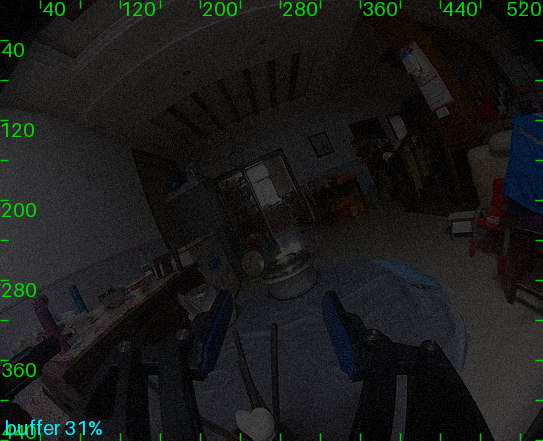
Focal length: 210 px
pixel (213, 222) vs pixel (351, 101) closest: pixel (213, 222)
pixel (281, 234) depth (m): 5.2
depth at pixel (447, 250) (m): 1.4
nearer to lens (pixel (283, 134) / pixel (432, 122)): pixel (432, 122)
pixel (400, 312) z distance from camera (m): 0.4
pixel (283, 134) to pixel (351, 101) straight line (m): 2.1
